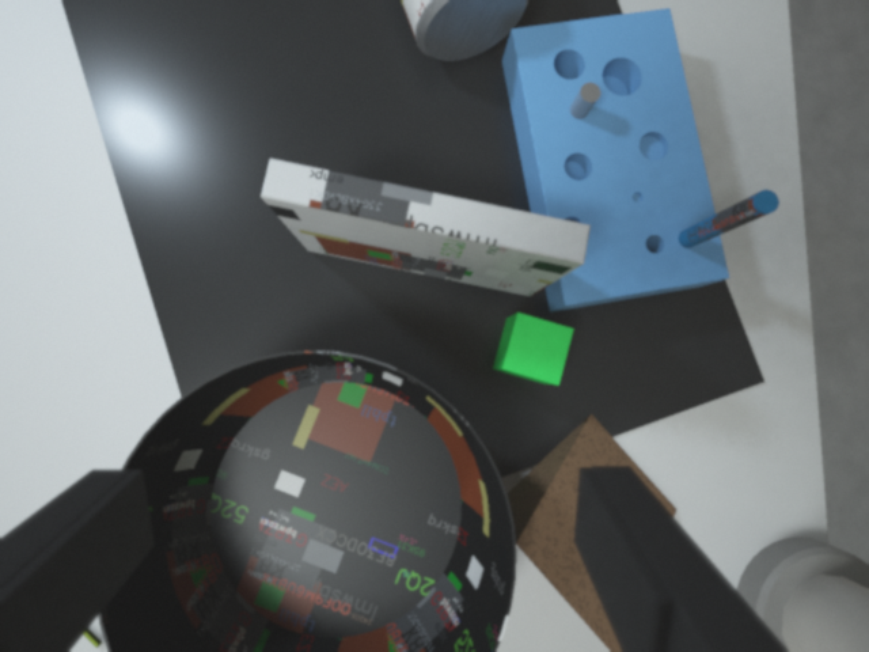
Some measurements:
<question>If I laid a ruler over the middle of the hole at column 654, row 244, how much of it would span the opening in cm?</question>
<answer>1</answer>
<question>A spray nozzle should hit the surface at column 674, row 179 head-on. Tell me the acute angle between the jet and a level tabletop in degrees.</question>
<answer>90</answer>
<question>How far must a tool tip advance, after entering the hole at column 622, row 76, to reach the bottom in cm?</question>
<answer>2</answer>
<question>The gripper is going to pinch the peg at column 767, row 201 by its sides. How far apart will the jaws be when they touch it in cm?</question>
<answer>1</answer>
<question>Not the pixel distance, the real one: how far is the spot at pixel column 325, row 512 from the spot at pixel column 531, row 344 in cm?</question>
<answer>16</answer>
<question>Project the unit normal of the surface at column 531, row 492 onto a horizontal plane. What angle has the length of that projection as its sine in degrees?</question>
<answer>90</answer>
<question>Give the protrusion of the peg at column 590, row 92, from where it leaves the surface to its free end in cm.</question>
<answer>2</answer>
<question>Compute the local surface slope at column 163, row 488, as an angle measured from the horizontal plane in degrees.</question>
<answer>80</answer>
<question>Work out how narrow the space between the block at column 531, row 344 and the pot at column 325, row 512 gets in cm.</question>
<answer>4</answer>
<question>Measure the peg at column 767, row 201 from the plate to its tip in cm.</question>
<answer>7</answer>
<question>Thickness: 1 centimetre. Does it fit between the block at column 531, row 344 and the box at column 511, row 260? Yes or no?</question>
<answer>yes</answer>
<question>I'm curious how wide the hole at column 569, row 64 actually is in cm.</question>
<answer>2</answer>
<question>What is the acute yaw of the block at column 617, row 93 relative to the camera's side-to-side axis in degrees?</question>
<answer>80</answer>
